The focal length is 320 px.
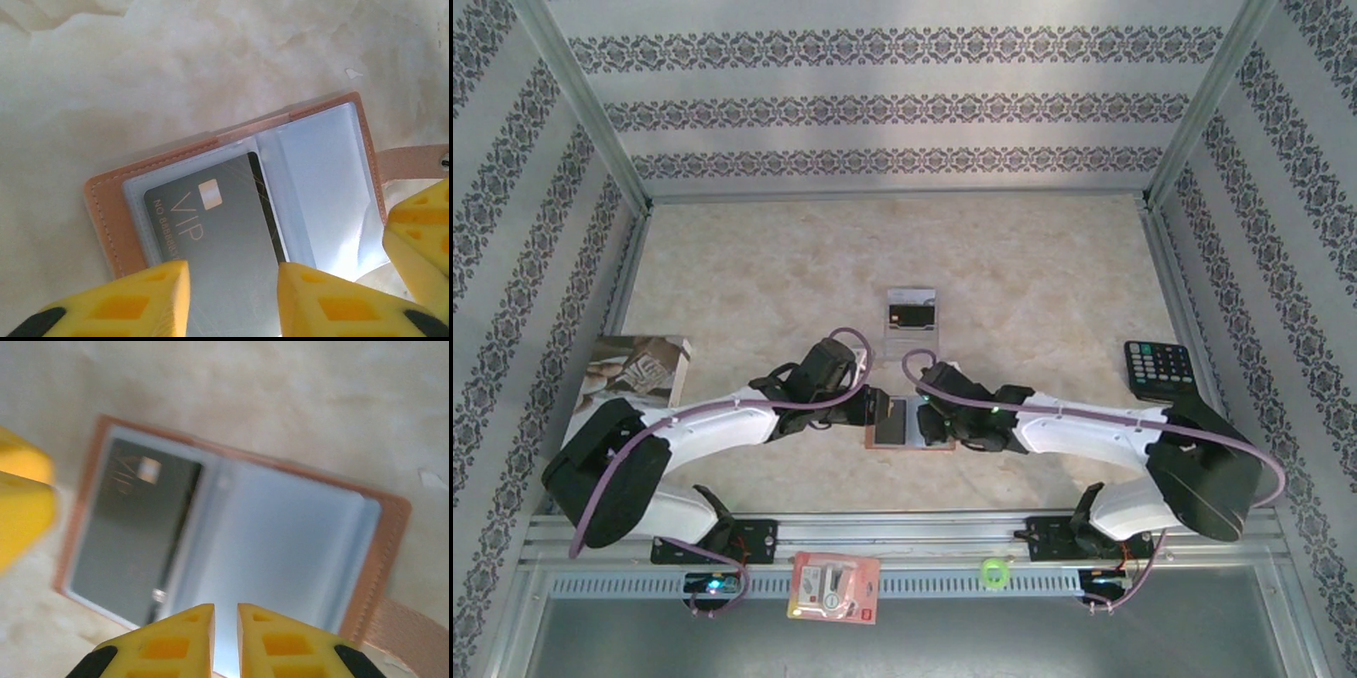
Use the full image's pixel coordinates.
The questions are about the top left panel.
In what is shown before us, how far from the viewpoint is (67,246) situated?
4.46 inches

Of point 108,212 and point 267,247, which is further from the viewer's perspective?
point 267,247

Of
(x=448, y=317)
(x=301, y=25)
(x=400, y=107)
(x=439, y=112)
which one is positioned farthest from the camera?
(x=439, y=112)

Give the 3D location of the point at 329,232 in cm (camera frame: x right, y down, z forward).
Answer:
(5.5, 3.3, 16.3)

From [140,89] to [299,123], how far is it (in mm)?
77

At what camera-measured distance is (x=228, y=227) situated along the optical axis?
136mm

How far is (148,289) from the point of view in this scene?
73 millimetres

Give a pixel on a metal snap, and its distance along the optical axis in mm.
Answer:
(447, 162), 171 mm

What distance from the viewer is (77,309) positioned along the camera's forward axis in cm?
6.5

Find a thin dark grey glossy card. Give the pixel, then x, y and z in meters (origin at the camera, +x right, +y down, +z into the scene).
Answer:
(213,232), at (-0.004, 0.027, 0.133)

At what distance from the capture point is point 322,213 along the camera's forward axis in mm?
160

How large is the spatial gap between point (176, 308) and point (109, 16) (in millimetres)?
108

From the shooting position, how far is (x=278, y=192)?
0.485 feet

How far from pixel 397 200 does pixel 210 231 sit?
0.146 meters

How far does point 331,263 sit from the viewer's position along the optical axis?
0.166 meters

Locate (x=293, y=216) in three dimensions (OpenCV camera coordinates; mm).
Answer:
(33, 23, 151)

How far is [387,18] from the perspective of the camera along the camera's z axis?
0.686ft

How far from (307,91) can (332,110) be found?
0.017 meters

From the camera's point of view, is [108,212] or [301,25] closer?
[108,212]
